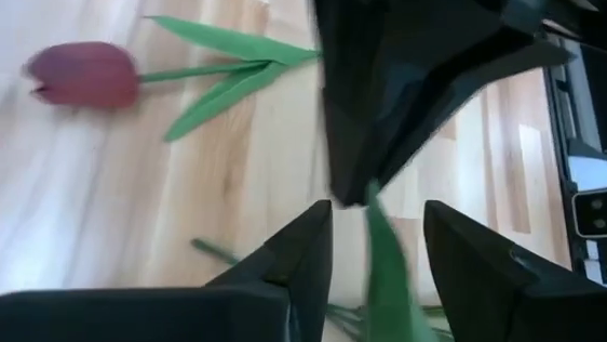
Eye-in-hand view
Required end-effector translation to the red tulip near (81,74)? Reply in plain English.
The move is 13.8 centimeters left, 3.6 centimeters up and 7.3 centimeters forward.

